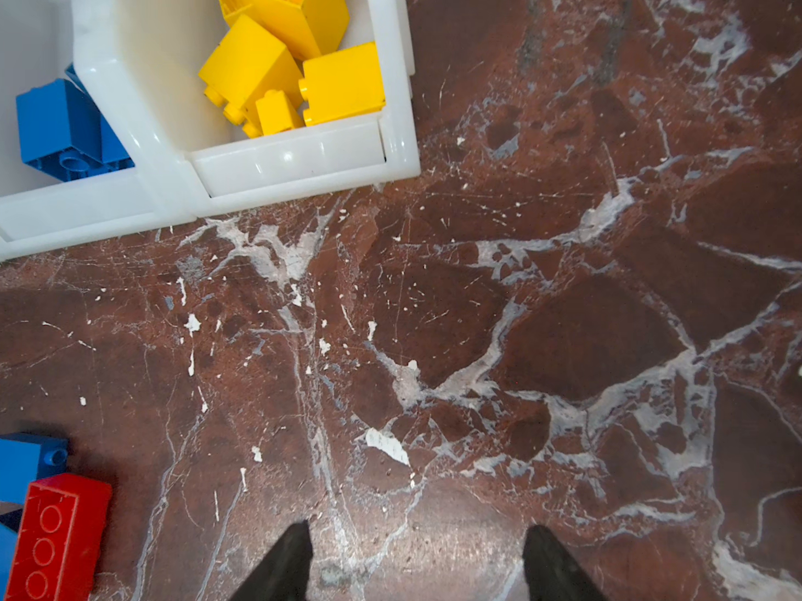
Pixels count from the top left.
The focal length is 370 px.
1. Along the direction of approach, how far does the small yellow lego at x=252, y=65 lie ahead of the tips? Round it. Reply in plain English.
Only counting the approach direction, the small yellow lego at x=252, y=65 is forward of the fingertip plane by 0.16m.
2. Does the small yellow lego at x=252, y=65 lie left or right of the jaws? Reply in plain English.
The small yellow lego at x=252, y=65 is positioned to the gripper's left.
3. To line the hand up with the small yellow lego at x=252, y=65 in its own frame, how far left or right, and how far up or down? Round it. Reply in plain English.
To center the small yellow lego at x=252, y=65 on the tool axis, the gripper moves 0.08m to the left and 0.11m up.
